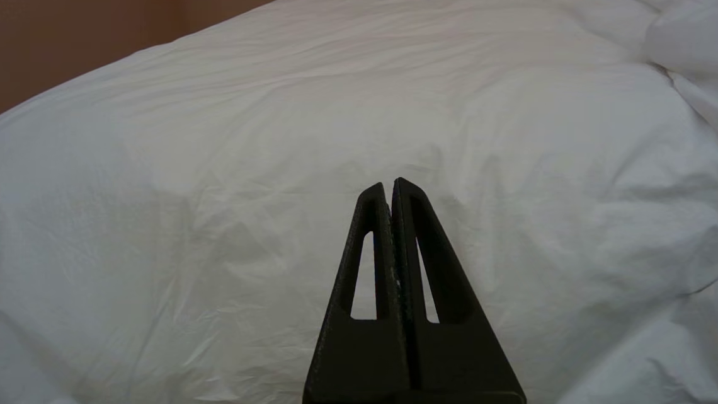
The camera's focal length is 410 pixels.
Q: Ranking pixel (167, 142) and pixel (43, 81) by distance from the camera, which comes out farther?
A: My answer is pixel (43, 81).
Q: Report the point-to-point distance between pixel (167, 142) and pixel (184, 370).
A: Looks like 0.186m.
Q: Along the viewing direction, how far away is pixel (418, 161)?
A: Roughly 0.307m from the viewpoint.
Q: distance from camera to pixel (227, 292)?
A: It's about 0.322m away.
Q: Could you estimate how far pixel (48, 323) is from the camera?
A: Roughly 0.343m.
